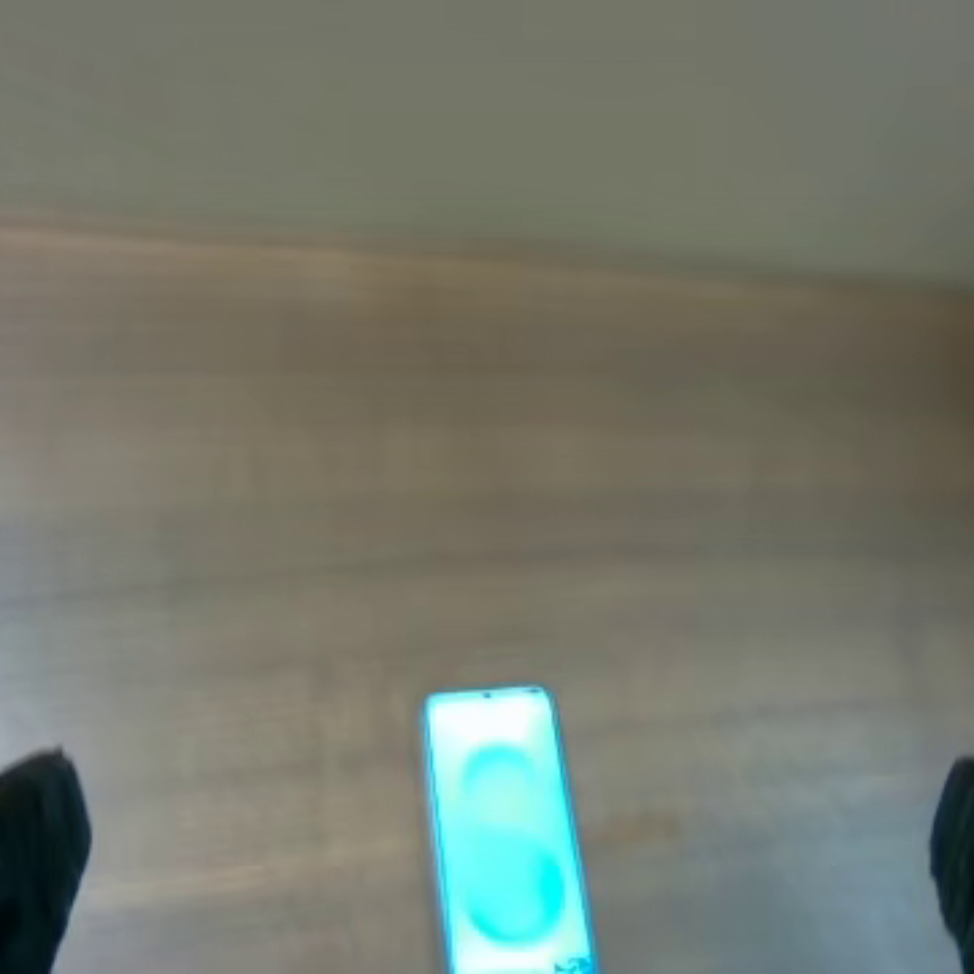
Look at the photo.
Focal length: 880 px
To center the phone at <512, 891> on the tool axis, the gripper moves 0.005 meters left and 0.288 meters down.
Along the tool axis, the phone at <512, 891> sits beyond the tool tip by 0.223 meters.
